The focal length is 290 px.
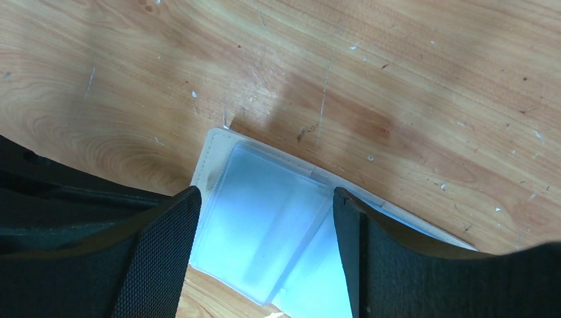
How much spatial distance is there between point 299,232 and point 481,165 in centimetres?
10.1

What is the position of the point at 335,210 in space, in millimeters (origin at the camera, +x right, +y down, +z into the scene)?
(29, 26, 143)

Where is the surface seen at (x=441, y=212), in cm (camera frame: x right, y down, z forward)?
(8.8, 2.9, 15.2)

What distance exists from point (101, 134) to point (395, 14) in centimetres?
18.5

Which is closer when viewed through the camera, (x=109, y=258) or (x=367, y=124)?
(x=109, y=258)

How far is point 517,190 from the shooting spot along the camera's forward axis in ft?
0.46

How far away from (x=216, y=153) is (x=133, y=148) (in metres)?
0.06

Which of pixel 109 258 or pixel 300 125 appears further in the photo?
pixel 300 125

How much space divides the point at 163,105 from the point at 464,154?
0.543 ft

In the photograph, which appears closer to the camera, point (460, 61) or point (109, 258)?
point (109, 258)

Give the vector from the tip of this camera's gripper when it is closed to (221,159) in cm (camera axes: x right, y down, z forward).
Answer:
(-2.7, -1.9, 1.7)

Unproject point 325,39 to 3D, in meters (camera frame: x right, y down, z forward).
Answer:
(0.023, -0.058, 0.138)

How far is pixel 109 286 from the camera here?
6.9 centimetres

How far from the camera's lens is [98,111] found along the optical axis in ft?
0.59

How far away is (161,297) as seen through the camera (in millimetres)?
99

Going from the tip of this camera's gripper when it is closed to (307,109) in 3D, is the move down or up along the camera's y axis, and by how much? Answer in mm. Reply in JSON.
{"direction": "up", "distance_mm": 45}

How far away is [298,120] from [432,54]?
0.07 m

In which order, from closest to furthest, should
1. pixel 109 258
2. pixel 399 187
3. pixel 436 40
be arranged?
pixel 109 258, pixel 436 40, pixel 399 187

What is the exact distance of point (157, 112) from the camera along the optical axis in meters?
0.17

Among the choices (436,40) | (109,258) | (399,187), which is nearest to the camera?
(109,258)

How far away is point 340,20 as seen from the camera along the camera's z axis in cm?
13.4

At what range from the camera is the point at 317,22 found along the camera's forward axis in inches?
5.38

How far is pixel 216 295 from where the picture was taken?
20.6 cm

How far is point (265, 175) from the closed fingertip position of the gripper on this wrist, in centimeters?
1.6

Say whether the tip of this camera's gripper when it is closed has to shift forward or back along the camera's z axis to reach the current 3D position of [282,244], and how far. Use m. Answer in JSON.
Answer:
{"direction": "forward", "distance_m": 0.024}

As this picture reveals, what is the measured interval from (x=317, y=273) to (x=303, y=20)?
0.14 metres

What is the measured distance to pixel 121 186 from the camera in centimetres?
14.9
